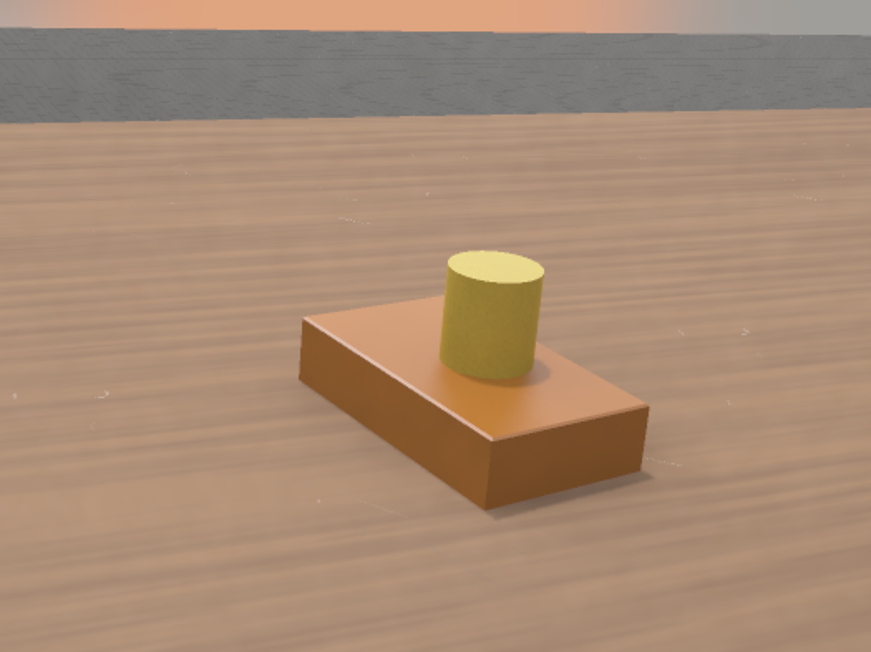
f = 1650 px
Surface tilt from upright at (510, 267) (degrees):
90
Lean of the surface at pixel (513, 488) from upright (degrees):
0
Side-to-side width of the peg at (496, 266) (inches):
0.8
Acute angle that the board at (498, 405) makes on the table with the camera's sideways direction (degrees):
55
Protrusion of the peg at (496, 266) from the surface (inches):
0.8
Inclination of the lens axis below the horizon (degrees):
21
